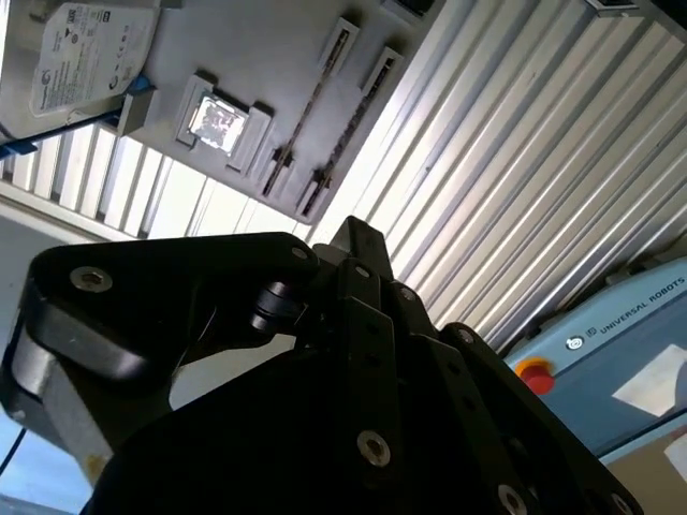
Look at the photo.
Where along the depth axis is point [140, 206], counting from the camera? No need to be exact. 15 inches
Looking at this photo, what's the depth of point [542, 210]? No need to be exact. 15 inches
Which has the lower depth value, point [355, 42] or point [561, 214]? Point [355, 42]
